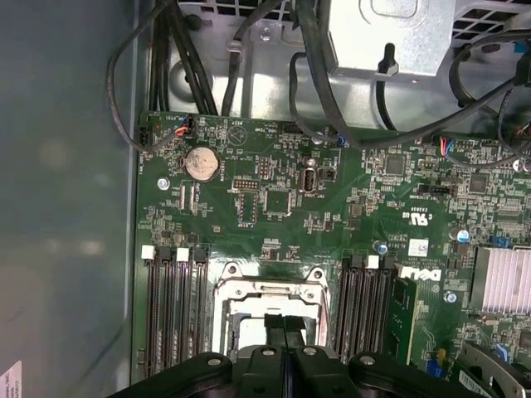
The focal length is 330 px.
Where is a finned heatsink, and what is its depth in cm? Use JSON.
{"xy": [503, 277], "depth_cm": 21.1}
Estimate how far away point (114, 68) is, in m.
0.168
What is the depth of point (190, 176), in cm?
20.3
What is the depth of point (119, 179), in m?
0.185
